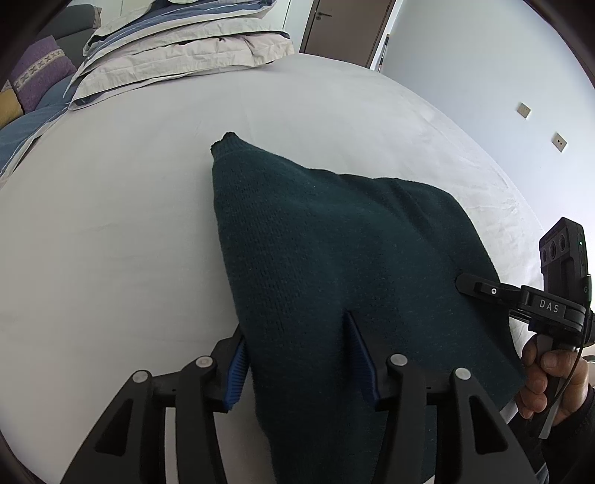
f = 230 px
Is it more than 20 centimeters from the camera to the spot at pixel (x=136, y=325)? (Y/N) N
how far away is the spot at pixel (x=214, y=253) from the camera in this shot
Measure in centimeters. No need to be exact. Somewhere near 17 centimeters.
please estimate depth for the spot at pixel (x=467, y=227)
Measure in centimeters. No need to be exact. Maybe 19 centimeters.
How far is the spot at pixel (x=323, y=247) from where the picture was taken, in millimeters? Roughly 133 millimeters from the viewpoint.
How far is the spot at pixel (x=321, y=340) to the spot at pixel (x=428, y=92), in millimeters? Best guess: 2162 millimeters.
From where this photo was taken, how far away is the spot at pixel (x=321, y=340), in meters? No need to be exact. Its depth is about 0.10 meters.
